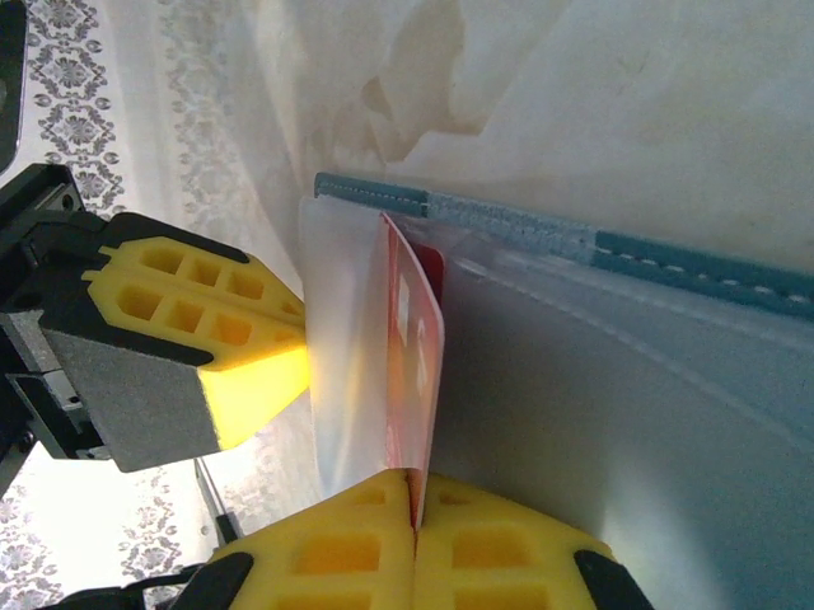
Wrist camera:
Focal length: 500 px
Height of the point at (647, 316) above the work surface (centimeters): 0.0
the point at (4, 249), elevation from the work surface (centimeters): 7.9
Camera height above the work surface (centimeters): 5.8
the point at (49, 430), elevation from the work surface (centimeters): 7.6
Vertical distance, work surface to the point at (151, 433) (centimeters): 5.1
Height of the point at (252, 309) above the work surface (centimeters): 2.2
